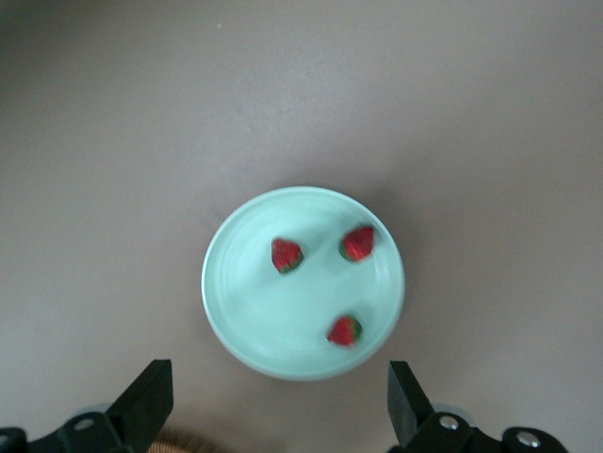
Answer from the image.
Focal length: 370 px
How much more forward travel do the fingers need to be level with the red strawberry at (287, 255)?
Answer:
Something like 187 mm.
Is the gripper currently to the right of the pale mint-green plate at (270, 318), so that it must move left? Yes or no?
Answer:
Yes.
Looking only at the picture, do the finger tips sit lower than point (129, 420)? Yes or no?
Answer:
No.
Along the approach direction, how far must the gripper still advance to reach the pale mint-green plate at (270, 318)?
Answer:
The pale mint-green plate at (270, 318) is 216 mm ahead.
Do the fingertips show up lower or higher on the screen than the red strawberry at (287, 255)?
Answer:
In the image, the fingertips appear lower than the red strawberry at (287, 255).
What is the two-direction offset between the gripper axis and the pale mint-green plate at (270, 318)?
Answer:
The sideways and vertical offset from the gripper's axis to the pale mint-green plate at (270, 318) is 25 mm to the left and 49 mm down.
